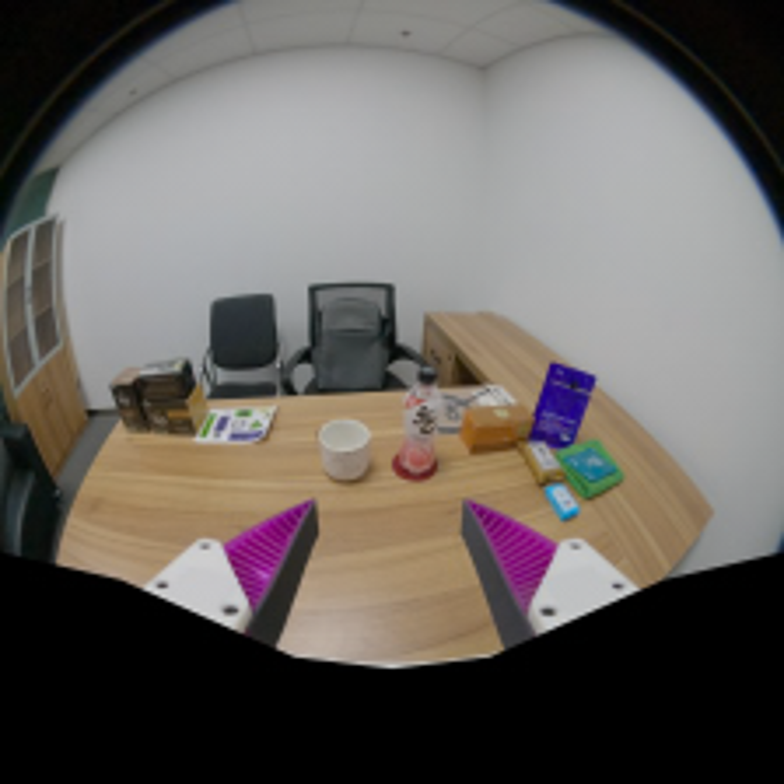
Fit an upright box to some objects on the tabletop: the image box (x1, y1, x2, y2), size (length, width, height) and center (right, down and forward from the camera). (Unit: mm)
1. small blue packet: [546, 483, 581, 522], [80, 46, 23], [322, 212, 495] mm
2. white cup: [318, 420, 371, 480], [89, 85, 87], [-86, 113, 555] mm

